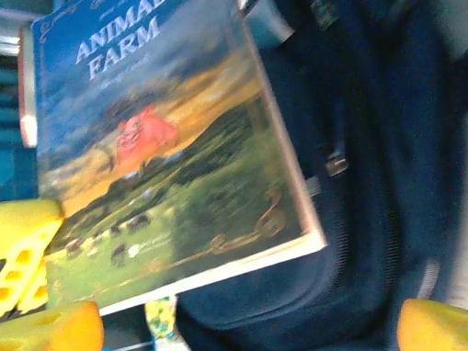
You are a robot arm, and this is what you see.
Question: Is a small rightward camera yaw a good way to centre the backpack @ <381, 173>?
Answer: yes

Question: Which image half, left or right, should the arm drop a lid in so it is on the other side from the book @ <160, 136>?
Answer: right

Question: If the book @ <160, 136> were reflected across the gripper in the camera view, which side of the gripper would it end up on, left or right?
Answer: right

